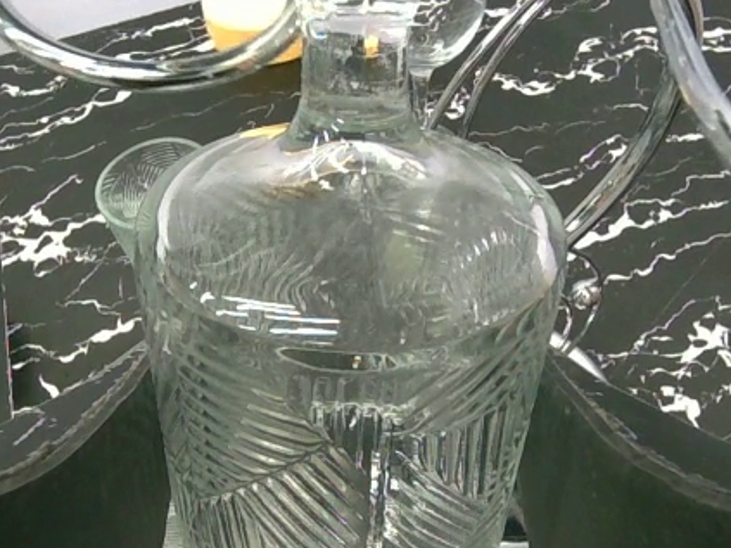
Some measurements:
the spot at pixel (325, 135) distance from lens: 3.9 inches.
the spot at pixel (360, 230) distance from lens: 3.7 inches.
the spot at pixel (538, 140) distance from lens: 20.8 inches.
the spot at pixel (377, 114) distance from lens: 3.8 inches.
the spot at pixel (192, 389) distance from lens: 4.0 inches.
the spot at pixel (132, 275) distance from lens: 18.8 inches.
